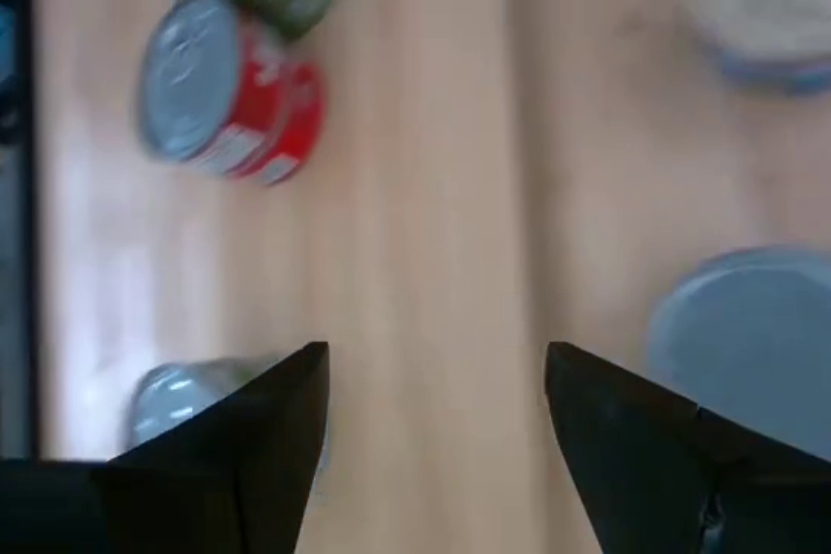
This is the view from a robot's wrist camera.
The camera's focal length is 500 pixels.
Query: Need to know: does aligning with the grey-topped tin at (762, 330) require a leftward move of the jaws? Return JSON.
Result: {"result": false}
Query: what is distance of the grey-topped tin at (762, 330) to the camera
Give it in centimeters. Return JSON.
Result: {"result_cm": 17.4}
